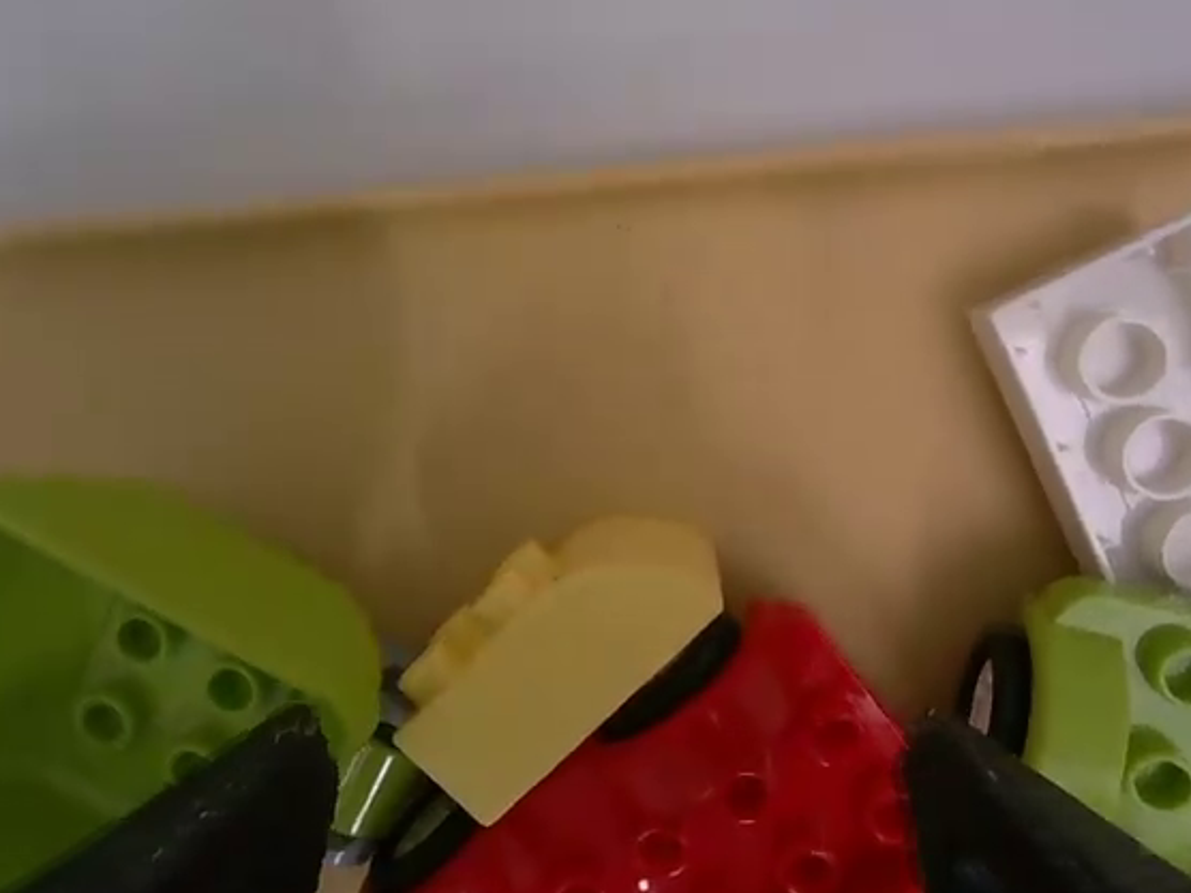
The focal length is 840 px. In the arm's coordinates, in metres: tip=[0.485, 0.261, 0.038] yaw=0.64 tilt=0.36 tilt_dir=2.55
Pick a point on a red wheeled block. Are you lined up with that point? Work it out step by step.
Red wheeled block: at (710, 840)
Spot straight below the gripper: (634, 678)
Error right in the image ≈ 0.011 m
Error up in the image ≈ -0.026 m
Image right, in the arm's axes = (cos(yaw), sin(yaw)) = (cos(0.64), sin(0.64)) = (0.802, 0.597)
Image up, in the arm's axes = (-sin(yaw), cos(yaw)) = (-0.597, 0.802)
Move = error right × image right + error up × image up = 0.011 × (0.802, 0.597) + (-0.026) × (-0.597, 0.802) = (0.024, -0.014) m
New position = tip + move = (0.485, 0.261) + (0.024, -0.014) = (0.509, 0.247) m
Length of the move = √(0.024² + (-0.014)²) = 0.028 m
Lined up (within 0.02 m)? 0.028 ≥ 0.02, so no
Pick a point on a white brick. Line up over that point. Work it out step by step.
White brick: at (1149, 412)
Spot straight below the gripper: (634, 678)
Error right in the image ≈ 0.075 m
Error up in the image ≈ 0.037 m
Image right, in the arm's axes = (cos(yaw), sin(yaw)) = (cos(0.64), sin(0.64)) = (0.802, 0.597)
Image up, in the arm's axes = (-sin(yaw), cos(yaw)) = (-0.597, 0.802)
Move = error right × image right + error up × image up = 0.075 × (0.802, 0.597) + 0.037 × (-0.597, 0.802) = (0.038, 0.074) m
New position = tip + move = (0.485, 0.261) + (0.038, 0.074) = (0.523, 0.335) m
Length of the move = √(0.038² + 0.074²) = 0.083 m
Already lined up (within 0.02 m)? 0.083 ≥ 0.02, so no
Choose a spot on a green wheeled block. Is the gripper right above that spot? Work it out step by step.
Green wheeled block: at (1170, 724)
Spot straight below the gripper: (634, 678)
Error right in the image ≈ 0.074 m
Error up in the image ≈ -0.006 m
Image right, in the arm's axes = (cos(yaw), sin(yaw)) = (cos(0.64), sin(0.64)) = (0.802, 0.597)
Image up, in the arm's axes = (-sin(yaw), cos(yaw)) = (-0.597, 0.802)
Move = error right × image right + error up × image up = 0.074 × (0.802, 0.597) + (-0.006) × (-0.597, 0.802) = (0.063, 0.039) m
New position = tip + move = (0.485, 0.261) + (0.063, 0.039) = (0.548, 0.300) m
Length of the move = √(0.063² + 0.039²) = 0.074 m
Lined up (within 0.02 m)? 0.074 ≥ 0.02, so no
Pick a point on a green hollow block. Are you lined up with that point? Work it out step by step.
Green hollow block: at (166, 660)
Spot straight below the gripper: (634, 678)
Error right in the image ≈ -0.067 m
Error up in the image ≈ 0.002 m
Image right, in the arm's axes = (cos(yaw), sin(yaw)) = (cos(0.64), sin(0.64)) = (0.802, 0.597)
Image up, in the arm's axes = (-sin(yaw), cos(yaw)) = (-0.597, 0.802)
Move = error right × image right + error up × image up = -0.067 × (0.802, 0.597) + 0.002 × (-0.597, 0.802) = (-0.055, -0.038) m
New position = tip + move = (0.485, 0.261) + (-0.055, -0.038) = (0.430, 0.223) m
Length of the move = √((-0.055)² + (-0.038)²) = 0.067 m
Lined up (within 0.02 m)? 0.067 ≥ 0.02, so no
